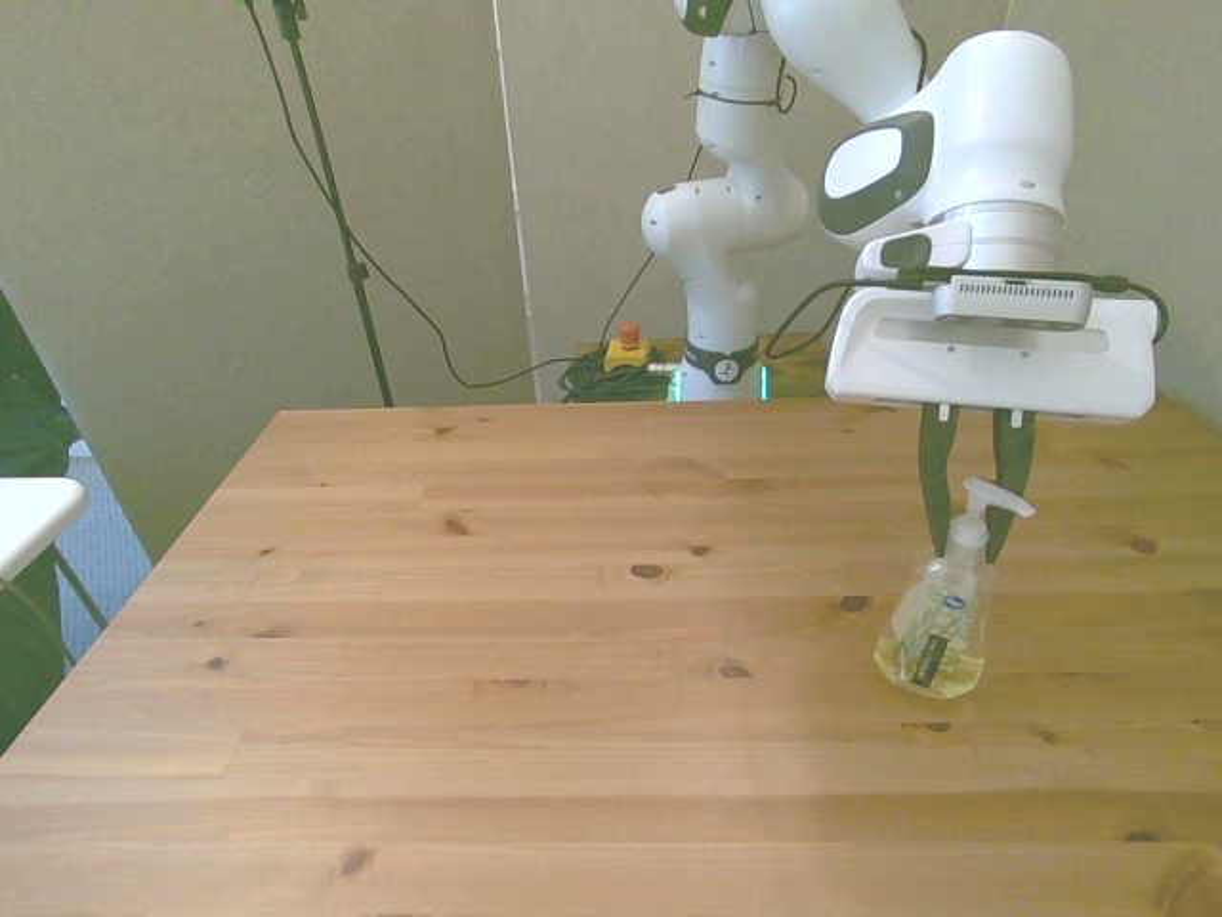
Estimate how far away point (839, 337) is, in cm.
50.5
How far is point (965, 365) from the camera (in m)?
0.487
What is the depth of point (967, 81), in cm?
49.4
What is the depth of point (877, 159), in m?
0.527
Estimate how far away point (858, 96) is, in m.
0.682
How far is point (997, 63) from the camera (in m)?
0.481
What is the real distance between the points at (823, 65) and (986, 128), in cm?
24.3
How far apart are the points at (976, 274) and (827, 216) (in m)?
0.136
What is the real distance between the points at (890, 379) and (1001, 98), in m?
0.188
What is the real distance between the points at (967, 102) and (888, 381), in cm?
18.8
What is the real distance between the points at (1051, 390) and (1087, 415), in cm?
3.7
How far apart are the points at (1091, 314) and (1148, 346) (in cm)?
3.8
